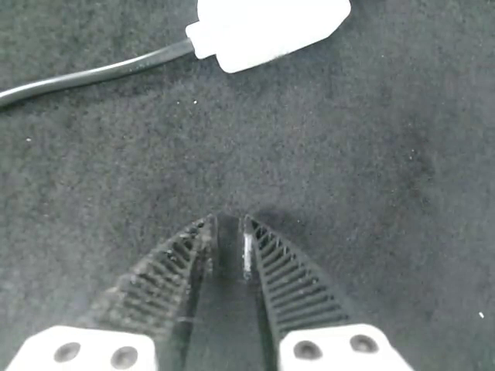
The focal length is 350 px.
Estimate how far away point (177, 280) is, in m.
0.095
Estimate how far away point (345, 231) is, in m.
0.145
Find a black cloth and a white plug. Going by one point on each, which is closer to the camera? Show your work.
Black cloth: pixel (354, 141), depth: about 14.7 cm
White plug: pixel (248, 32), depth: about 12.5 cm
Compare the depths: 12.5 < 14.7
Closer to the camera: white plug
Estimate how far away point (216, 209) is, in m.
0.136
